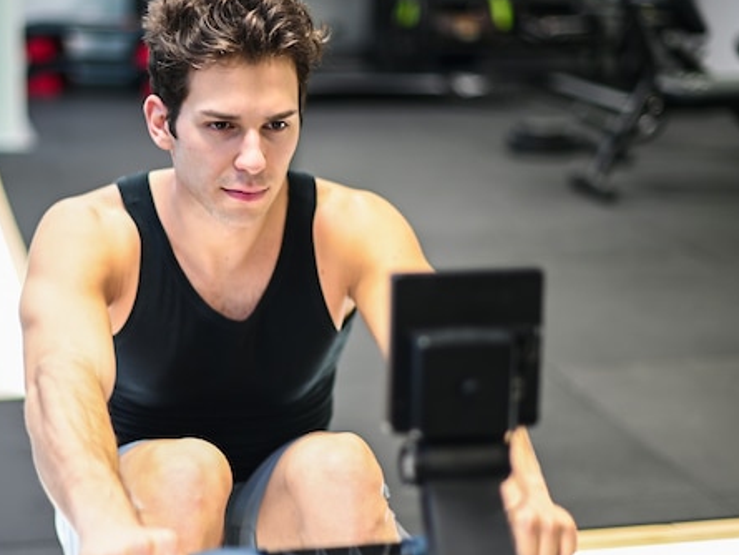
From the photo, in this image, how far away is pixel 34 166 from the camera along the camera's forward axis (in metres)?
5.95

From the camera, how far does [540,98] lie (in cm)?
813

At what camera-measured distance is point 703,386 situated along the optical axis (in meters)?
3.83

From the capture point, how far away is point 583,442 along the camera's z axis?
342 cm

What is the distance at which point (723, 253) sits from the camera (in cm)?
511

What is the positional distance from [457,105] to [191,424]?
6.03 m

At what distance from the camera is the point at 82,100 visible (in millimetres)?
7589

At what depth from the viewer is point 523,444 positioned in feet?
5.15

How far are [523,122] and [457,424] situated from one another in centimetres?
579

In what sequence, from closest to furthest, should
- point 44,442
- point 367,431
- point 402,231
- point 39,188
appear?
point 44,442 → point 402,231 → point 367,431 → point 39,188

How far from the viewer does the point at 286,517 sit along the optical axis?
6.11 ft

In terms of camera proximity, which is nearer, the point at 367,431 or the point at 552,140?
the point at 367,431

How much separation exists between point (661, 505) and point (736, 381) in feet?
2.98

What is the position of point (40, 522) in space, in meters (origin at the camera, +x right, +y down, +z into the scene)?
(-0.62, 0.46, 2.88)

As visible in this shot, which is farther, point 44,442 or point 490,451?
point 44,442

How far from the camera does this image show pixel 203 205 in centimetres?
187

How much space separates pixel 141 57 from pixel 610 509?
5321 millimetres

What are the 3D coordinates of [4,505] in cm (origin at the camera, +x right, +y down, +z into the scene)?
(-71, 44, 296)

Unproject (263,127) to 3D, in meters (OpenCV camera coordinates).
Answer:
(-0.12, -0.17, 1.72)

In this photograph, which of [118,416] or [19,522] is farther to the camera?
[19,522]

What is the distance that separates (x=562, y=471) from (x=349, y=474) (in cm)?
152

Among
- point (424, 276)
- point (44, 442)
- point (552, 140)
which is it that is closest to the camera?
point (424, 276)

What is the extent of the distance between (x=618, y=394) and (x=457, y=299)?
255 cm
